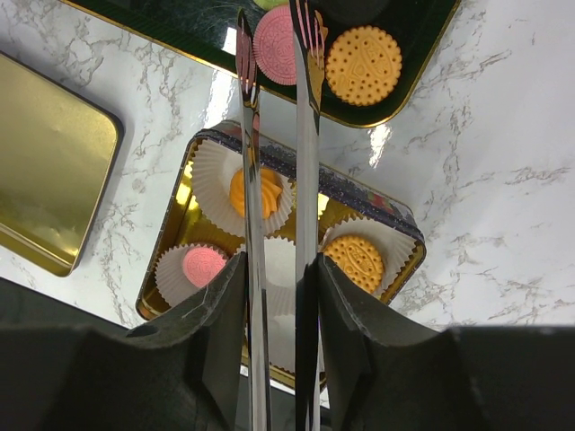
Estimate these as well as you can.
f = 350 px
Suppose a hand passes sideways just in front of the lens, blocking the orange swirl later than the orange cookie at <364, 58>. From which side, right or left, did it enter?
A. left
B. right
B

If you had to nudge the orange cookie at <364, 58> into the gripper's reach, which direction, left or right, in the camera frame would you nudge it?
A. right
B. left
B

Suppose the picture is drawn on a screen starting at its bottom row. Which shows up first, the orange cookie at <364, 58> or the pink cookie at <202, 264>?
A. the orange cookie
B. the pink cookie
B

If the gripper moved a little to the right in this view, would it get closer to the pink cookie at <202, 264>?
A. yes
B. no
B

